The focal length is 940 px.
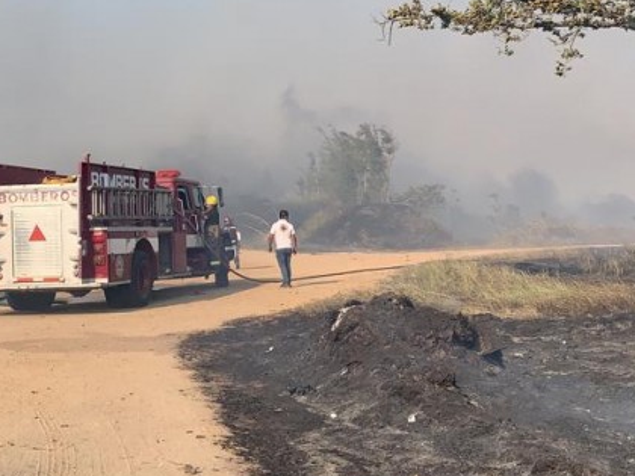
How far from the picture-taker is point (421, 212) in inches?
2441

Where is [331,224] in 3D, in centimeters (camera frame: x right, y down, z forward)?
(90, -85, 5805)

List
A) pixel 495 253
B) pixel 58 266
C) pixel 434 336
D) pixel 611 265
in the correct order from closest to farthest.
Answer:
pixel 434 336 < pixel 58 266 < pixel 611 265 < pixel 495 253

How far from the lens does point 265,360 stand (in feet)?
40.2

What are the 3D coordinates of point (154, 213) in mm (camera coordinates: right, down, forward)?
(-3523, -531, 20573)

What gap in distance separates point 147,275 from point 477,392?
1162 centimetres

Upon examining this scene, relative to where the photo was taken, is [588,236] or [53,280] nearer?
[53,280]

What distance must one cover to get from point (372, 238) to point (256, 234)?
993 centimetres

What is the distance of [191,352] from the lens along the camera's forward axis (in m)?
13.0

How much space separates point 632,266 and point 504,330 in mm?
9442

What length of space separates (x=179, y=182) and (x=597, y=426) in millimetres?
15650

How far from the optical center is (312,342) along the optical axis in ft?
40.7

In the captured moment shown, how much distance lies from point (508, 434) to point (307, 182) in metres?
64.9

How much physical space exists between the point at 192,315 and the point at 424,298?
14.4 feet

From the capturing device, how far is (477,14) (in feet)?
59.2

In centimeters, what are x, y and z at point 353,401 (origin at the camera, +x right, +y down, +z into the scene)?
(35, 159, 929)

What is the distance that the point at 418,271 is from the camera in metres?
22.6

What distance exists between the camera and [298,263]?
3461 cm

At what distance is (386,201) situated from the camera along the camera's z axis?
209 feet

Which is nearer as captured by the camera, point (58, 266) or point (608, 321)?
point (608, 321)

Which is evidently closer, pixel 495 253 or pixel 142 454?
pixel 142 454

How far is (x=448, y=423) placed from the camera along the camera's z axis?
7863 millimetres

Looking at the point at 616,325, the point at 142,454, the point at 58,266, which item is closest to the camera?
the point at 142,454
